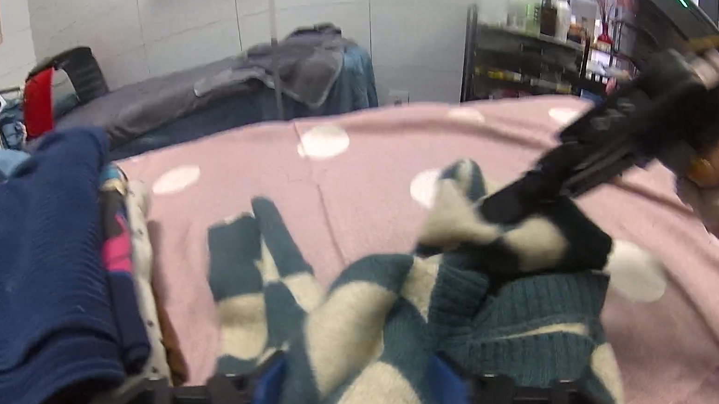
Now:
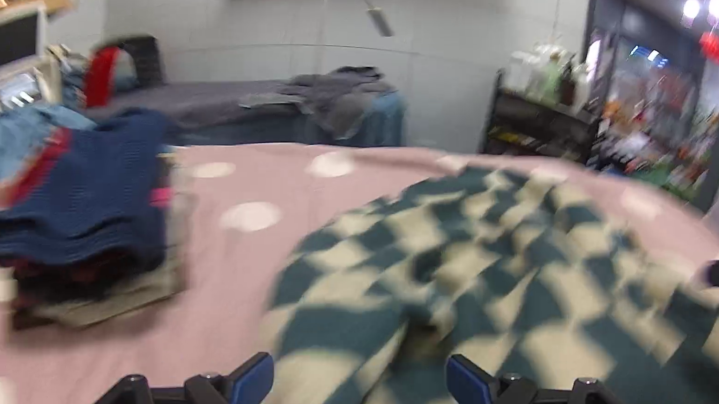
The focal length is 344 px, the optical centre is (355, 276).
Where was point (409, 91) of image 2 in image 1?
[372, 41]
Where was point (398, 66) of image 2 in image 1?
[356, 17]
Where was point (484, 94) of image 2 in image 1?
[459, 34]
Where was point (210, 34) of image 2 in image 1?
[147, 27]
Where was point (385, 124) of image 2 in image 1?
[358, 81]
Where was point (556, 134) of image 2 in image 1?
[544, 67]
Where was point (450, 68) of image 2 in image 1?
[412, 11]
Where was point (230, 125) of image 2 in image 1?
[189, 117]
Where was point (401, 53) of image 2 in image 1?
[357, 3]
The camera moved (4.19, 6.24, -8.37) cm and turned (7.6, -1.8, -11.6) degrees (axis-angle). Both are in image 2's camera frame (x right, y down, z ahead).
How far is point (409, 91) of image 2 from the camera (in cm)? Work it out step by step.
Same point in image 1: (372, 41)
Lens distortion: too large to triangulate
Depth ≈ 134.8 cm
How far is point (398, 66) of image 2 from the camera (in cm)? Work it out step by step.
Same point in image 1: (356, 17)
Lens distortion: too large to triangulate
Depth ≈ 129.2 cm
